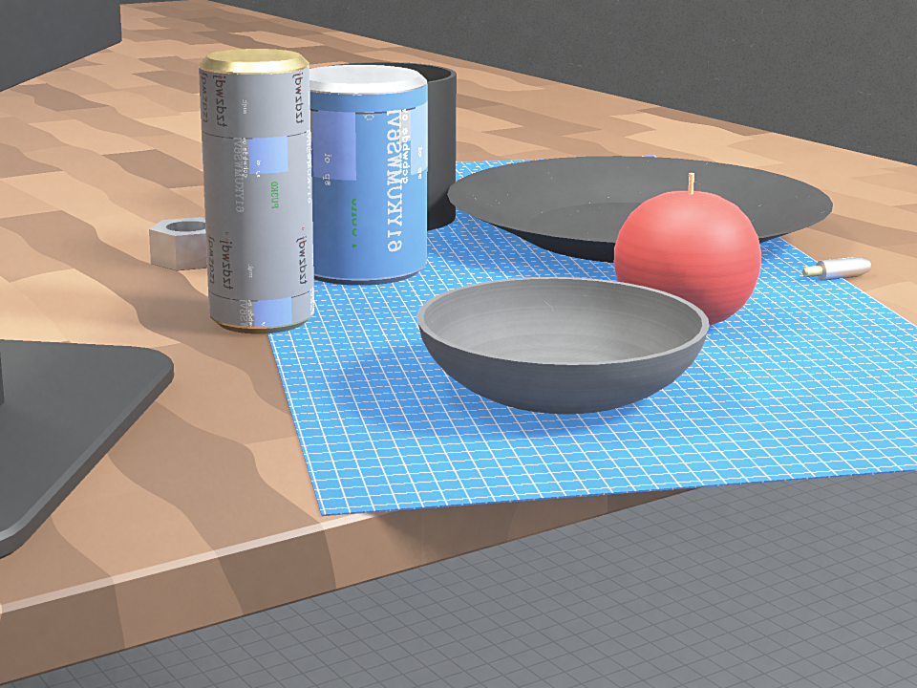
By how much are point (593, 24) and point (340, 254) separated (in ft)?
10.733

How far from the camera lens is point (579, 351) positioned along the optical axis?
0.765 metres

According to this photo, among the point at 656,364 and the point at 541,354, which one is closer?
the point at 656,364

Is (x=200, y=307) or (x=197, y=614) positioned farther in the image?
(x=200, y=307)

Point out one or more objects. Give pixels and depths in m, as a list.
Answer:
- plug (838, 268): 0.901 m
- can (368, 173): 0.866 m

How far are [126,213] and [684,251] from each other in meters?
0.416

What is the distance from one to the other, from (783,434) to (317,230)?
12.12 inches

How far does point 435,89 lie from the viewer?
0.980 m

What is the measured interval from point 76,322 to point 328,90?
0.177 meters

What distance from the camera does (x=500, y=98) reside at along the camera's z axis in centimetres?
145.8

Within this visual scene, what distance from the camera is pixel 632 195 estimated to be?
1069 millimetres

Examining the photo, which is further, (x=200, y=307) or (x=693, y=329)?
(x=200, y=307)

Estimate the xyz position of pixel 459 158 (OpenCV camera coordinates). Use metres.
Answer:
(0.001, -0.138, 1.214)

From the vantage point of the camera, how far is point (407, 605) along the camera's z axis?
2.231m

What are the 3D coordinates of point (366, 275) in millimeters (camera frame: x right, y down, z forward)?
(-50, -37, 884)

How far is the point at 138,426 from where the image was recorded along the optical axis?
0.689 metres

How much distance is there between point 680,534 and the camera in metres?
2.454

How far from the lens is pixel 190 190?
1106 millimetres
